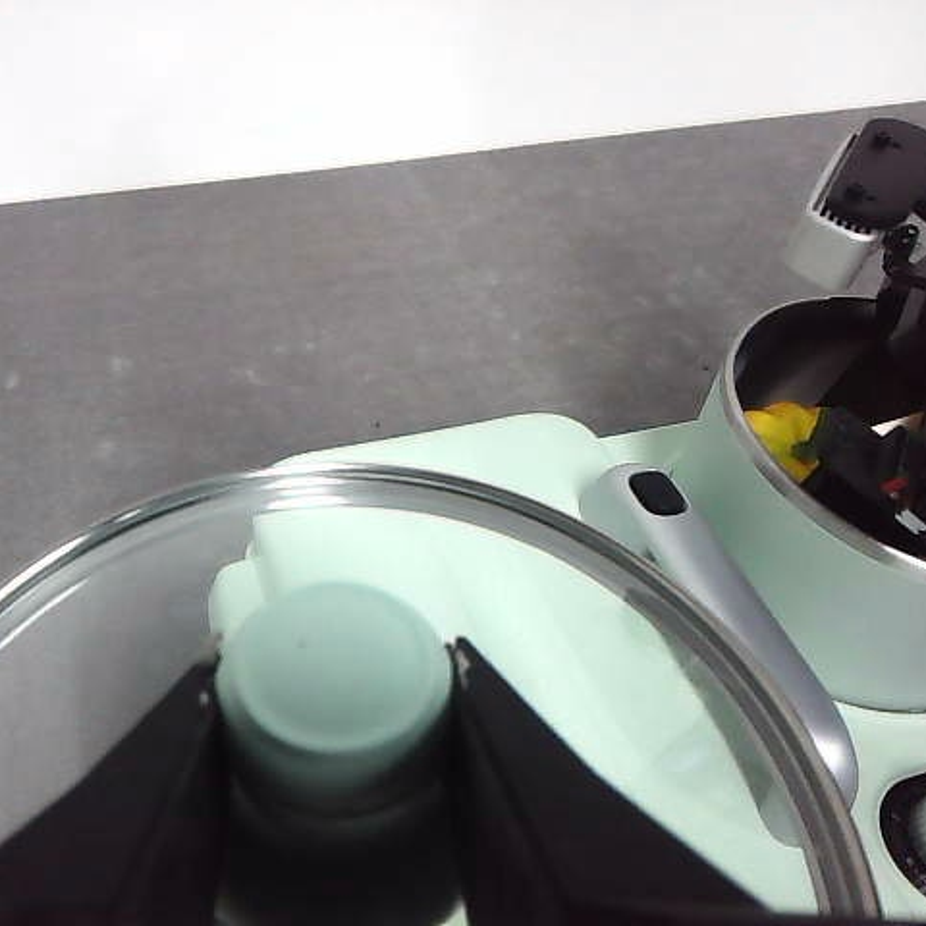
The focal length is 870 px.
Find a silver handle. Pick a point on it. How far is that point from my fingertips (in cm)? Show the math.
Where the fingertips would meet: at (344, 674), depth ≈ 12.3 cm
Silver handle: at (633, 502), depth ≈ 33.0 cm
Ahead = object depth - fingertip depth = 33.0 - 12.3 = 20.7 cm
Right of the fingertips ≈ 11.1 cm
Down from the fingertips ≈ -1.5 cm
Straight-line distance = √(ahead² + right² + down²) = √(20.7² + 11.1² + (-1.5)²) = 23.5 cm
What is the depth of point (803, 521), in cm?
31.8
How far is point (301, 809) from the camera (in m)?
0.104
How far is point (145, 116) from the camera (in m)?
0.641
